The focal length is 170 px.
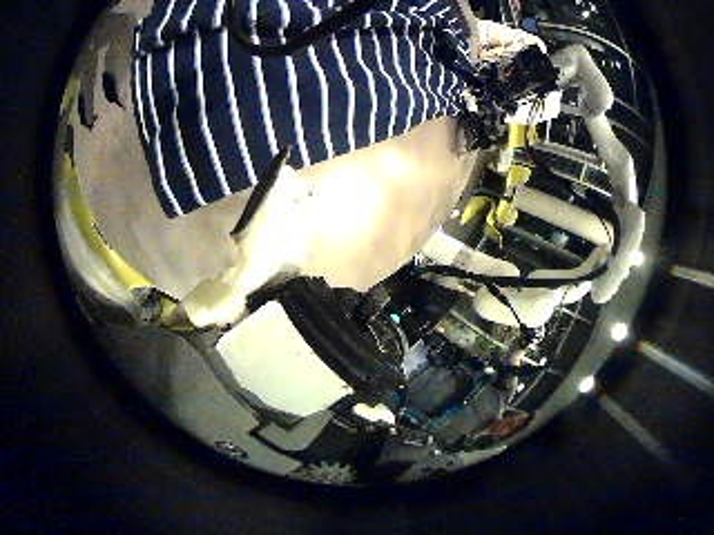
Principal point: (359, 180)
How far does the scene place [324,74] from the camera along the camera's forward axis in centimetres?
14.7

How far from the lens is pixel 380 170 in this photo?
0.25 m

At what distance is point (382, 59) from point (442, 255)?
0.51m

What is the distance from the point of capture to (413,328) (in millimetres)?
325

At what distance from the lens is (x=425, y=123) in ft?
0.91

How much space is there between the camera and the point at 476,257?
387 mm

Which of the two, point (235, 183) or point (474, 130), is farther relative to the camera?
point (474, 130)

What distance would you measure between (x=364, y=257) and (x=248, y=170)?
236mm

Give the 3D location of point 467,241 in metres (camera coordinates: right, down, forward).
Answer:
(2.392, 1.365, 3.216)

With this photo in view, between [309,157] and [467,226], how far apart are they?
3559 mm

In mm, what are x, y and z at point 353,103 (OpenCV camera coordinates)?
(-6, -83, 172)

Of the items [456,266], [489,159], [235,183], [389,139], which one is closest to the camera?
[235,183]

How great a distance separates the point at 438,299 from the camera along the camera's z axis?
41.9 cm

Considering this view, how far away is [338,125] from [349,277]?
255mm

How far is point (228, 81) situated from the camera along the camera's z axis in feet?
0.35

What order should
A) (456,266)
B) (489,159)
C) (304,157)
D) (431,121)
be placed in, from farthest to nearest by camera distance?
(489,159), (456,266), (431,121), (304,157)

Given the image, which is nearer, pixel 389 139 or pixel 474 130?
pixel 389 139

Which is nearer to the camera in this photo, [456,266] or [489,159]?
[456,266]

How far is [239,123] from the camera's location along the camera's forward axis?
0.12m

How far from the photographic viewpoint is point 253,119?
0.13 meters

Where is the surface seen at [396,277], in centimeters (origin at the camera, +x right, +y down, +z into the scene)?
(11.8, 31.3, 49.2)

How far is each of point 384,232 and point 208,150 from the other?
11.06 inches

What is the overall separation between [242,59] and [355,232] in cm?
25.7
